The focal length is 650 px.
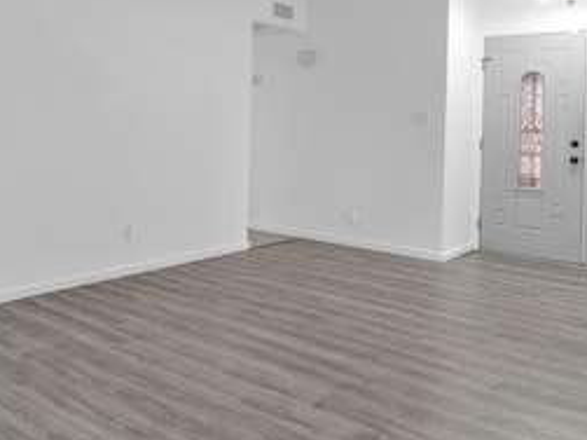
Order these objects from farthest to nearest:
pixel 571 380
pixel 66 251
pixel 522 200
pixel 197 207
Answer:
pixel 522 200 → pixel 197 207 → pixel 66 251 → pixel 571 380

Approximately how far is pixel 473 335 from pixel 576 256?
2.93m

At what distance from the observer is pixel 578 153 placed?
6973 mm

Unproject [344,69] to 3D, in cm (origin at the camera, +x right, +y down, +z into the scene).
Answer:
(51, -165, 709)

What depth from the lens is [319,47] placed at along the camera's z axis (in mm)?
7250

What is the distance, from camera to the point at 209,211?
6318 millimetres

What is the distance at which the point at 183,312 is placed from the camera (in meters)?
4.67

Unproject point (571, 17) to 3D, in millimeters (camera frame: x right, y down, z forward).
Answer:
(2672, -2045, 6865)

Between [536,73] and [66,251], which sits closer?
[66,251]

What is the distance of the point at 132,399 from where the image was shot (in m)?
3.25

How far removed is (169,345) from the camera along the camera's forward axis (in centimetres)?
401

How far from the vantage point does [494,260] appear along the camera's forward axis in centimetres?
707

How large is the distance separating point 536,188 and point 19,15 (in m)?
5.34

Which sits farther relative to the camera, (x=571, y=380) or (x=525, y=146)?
(x=525, y=146)

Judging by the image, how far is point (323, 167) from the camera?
7.36 m

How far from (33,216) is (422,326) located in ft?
9.34

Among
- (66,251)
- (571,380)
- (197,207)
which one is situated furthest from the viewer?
(197,207)

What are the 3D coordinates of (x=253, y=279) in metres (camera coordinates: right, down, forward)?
(-0.38, 0.48, 5.70)

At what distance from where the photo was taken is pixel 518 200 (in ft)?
24.0

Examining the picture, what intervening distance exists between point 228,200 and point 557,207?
3.27 meters

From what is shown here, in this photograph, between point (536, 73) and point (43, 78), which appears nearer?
point (43, 78)

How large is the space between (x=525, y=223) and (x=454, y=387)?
155 inches

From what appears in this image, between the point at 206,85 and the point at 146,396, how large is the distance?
3.49 metres
